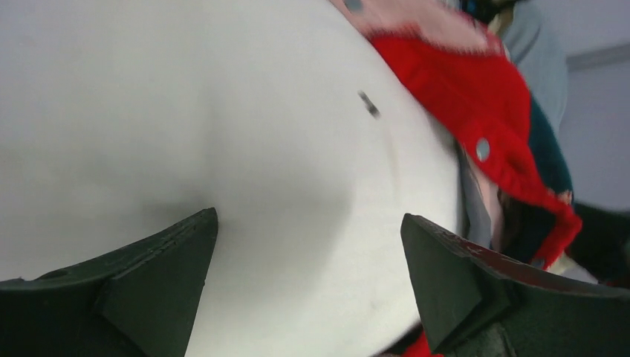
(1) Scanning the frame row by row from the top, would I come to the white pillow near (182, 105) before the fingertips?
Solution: Yes.
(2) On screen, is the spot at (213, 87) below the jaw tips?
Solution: No.
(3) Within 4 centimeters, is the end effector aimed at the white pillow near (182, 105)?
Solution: No
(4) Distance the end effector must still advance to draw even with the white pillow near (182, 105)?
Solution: 3.0 centimeters from the fingertips.
